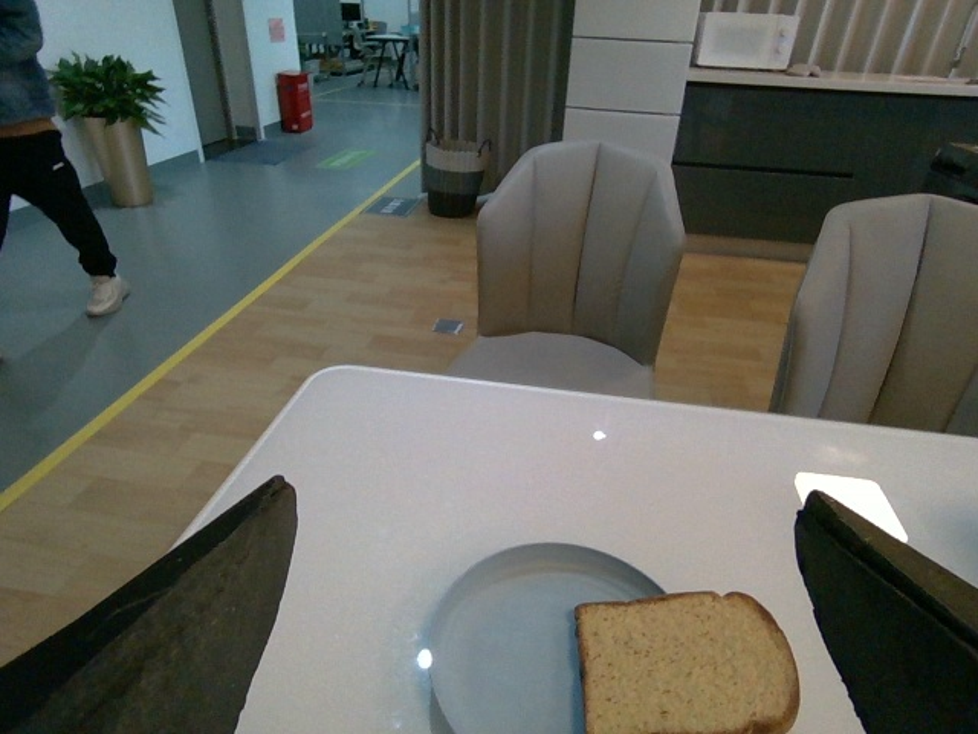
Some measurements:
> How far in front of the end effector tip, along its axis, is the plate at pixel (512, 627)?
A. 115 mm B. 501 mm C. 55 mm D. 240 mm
D. 240 mm
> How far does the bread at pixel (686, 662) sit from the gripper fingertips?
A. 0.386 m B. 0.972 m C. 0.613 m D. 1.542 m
A. 0.386 m
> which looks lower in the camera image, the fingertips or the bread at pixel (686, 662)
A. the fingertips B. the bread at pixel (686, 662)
B. the bread at pixel (686, 662)
